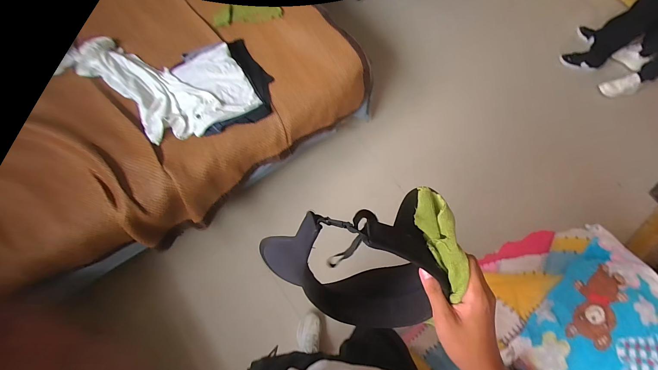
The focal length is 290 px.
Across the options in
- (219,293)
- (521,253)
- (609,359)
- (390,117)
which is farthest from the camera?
(390,117)

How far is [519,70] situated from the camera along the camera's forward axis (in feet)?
6.57

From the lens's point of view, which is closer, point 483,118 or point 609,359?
point 609,359

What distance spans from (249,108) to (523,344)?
3.563ft

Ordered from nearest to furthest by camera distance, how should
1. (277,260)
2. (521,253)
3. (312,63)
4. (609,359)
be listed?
(277,260) < (609,359) < (521,253) < (312,63)

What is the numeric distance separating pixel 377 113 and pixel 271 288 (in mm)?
1188

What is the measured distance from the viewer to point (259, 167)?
3.908 ft

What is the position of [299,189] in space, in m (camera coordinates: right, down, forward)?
(-0.151, 0.021, 1.496)

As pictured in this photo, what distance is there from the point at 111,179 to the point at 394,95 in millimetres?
1596

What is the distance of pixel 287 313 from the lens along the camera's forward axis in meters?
1.58

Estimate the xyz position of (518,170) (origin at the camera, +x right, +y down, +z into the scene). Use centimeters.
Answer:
(135.8, -10.1, 207.2)

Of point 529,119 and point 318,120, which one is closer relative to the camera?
point 318,120

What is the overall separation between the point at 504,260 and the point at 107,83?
154.5 centimetres

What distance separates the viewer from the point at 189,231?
1.18 m

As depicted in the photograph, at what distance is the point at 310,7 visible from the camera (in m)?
1.24

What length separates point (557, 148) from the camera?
2019 millimetres

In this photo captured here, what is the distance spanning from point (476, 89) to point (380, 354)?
80.30 inches

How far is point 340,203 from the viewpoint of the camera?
1.62m

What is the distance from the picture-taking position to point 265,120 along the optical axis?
1.08 m

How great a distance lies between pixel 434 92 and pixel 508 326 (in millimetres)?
1680

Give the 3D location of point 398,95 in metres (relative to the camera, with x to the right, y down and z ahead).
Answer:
(0.459, -0.594, 1.916)

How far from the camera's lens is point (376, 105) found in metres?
1.79

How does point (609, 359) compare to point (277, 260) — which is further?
point (609, 359)
